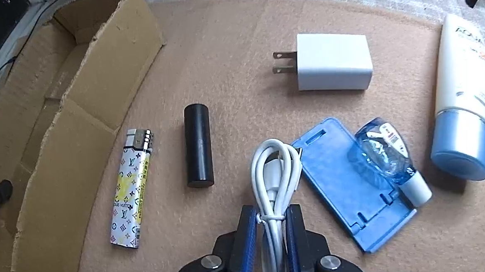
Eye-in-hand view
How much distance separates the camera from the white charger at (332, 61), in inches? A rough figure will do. The white charger at (332, 61) sits about 6 inches away.
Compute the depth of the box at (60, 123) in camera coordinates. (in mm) Around 115 millimetres.
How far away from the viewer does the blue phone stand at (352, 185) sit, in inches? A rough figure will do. Roughly 5 inches from the viewpoint.
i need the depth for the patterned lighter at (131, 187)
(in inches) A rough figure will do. That's 6 inches.
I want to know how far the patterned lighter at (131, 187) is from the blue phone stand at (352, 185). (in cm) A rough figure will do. They're about 14 centimetres apart.
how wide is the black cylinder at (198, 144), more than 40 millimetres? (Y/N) N
